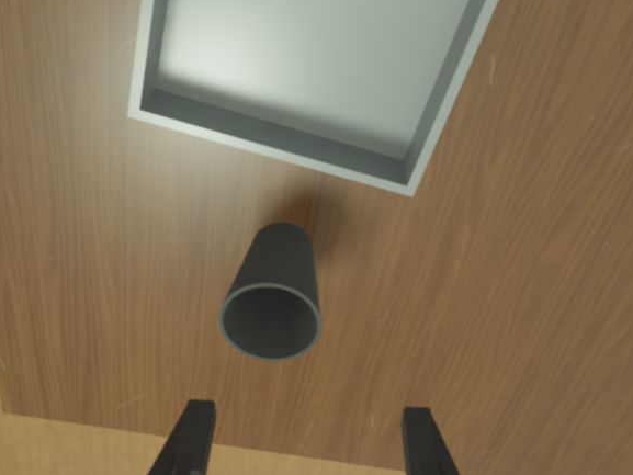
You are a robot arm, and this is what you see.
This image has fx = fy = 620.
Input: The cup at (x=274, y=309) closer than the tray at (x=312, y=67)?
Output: no
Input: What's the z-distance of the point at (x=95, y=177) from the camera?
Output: Looks like 505 mm.
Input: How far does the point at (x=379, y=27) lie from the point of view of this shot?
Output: Depth: 425 mm.
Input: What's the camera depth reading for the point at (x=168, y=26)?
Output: 432 mm from the camera.
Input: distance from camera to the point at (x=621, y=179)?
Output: The depth is 482 mm.
